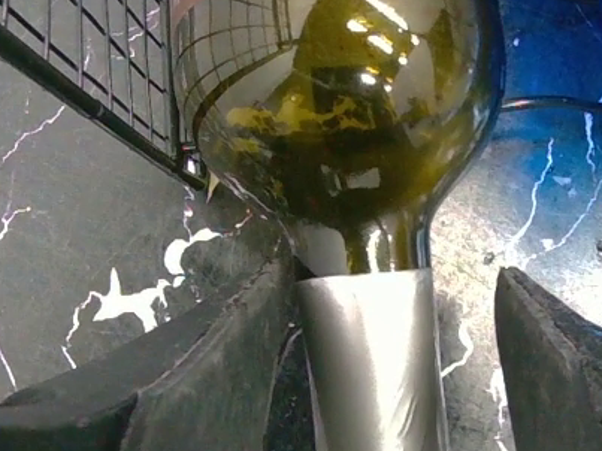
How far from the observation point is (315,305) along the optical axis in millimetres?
130

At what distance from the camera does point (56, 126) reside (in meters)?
0.202

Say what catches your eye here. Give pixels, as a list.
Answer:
- rack wire (73, 35)

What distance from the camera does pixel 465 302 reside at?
7.25 inches

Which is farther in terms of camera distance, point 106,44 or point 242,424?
point 106,44

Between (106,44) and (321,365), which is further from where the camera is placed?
(106,44)

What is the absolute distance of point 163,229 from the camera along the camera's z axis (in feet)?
0.638

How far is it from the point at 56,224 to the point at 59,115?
0.107ft

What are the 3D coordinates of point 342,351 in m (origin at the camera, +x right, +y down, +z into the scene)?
(0.009, 0.024, 0.126)

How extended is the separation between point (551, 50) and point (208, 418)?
0.516 feet

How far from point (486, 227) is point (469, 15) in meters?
0.079

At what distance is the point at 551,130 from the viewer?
0.620 feet

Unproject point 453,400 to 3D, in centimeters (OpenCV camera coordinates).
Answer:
(4.4, 5.0, 18.0)

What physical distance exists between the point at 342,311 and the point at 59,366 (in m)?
0.101

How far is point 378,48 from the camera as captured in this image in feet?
0.387

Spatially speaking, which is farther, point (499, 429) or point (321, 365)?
point (499, 429)

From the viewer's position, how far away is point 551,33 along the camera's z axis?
19.3 centimetres

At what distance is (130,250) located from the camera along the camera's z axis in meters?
0.194
